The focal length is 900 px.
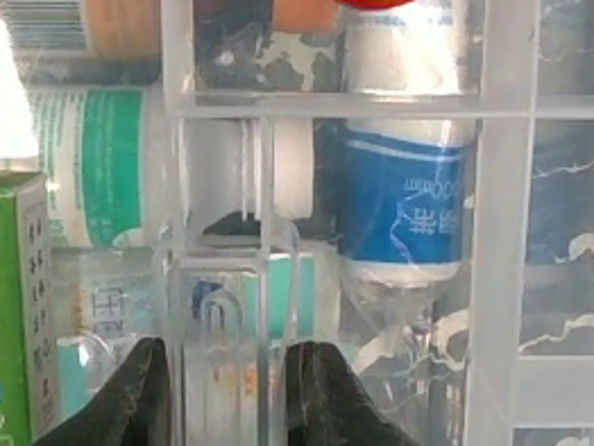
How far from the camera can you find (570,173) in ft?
0.801

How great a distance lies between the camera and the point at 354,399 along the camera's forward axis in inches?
4.48

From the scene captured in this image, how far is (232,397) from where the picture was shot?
5.38 inches

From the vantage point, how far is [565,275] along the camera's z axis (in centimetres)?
25.0

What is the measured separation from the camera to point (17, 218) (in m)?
0.125

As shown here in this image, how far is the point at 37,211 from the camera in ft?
0.432

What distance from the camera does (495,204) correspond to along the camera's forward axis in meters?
0.130

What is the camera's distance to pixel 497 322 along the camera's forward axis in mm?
130

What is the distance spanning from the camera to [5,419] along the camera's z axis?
0.426ft
